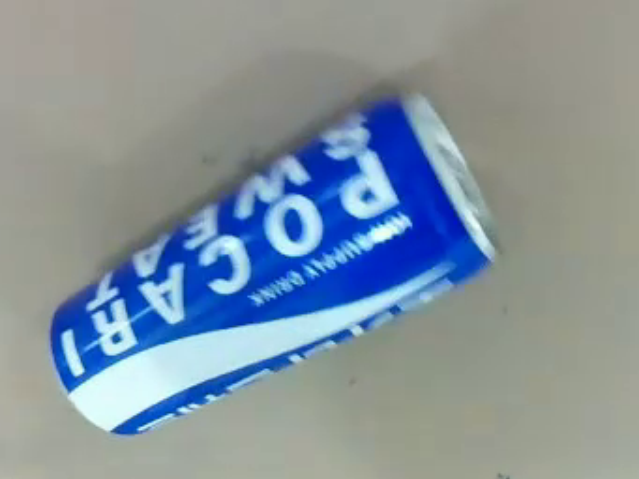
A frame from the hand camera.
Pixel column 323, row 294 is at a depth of 0.165 metres.
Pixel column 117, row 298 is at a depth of 0.185 metres.
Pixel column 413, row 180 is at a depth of 0.154 metres.
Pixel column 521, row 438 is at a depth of 0.238 metres.
